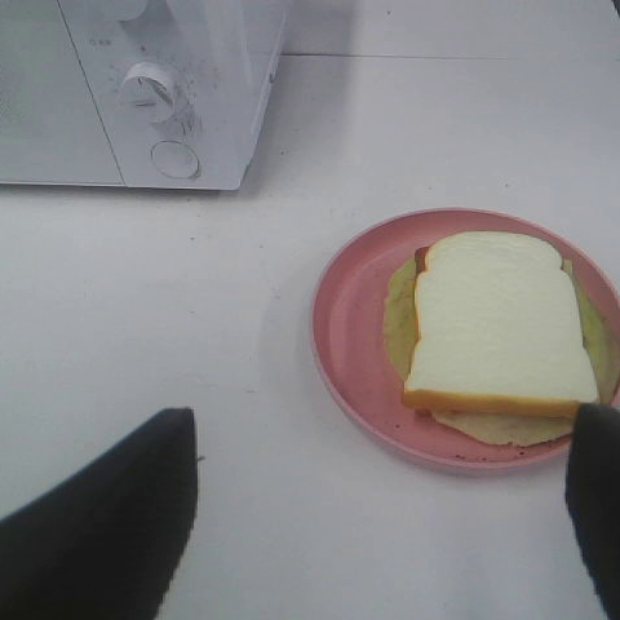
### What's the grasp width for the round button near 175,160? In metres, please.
around 0.036 m

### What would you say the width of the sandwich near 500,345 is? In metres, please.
around 0.142 m

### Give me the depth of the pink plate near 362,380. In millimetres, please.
around 417 mm

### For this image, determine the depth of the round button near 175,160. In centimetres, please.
around 50.2 cm

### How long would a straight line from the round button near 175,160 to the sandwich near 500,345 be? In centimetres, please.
around 29.1 cm

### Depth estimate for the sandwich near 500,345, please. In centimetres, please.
around 38.5 cm

